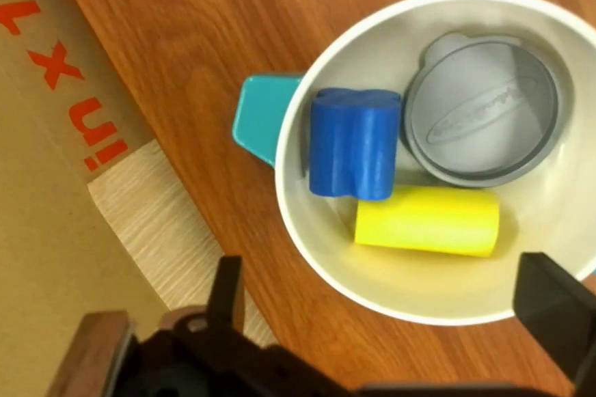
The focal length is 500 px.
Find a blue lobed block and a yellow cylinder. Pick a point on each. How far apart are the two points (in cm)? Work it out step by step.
Blue lobed block: pixel (354, 114), depth ≈ 19.4 cm
Yellow cylinder: pixel (432, 218), depth ≈ 21.9 cm
Difference in the image plane ≈ 5.5 cm
Depth difference = 21.9 - 19.4 = 2.5 cm
Straight-line distance = sqrt(difference in the image plane^2 + depth difference^2) = sqrt(5.5^2 + 2.5^2) = 6.0 cm
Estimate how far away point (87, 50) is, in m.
0.276
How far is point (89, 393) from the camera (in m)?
0.091
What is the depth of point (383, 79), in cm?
22.0
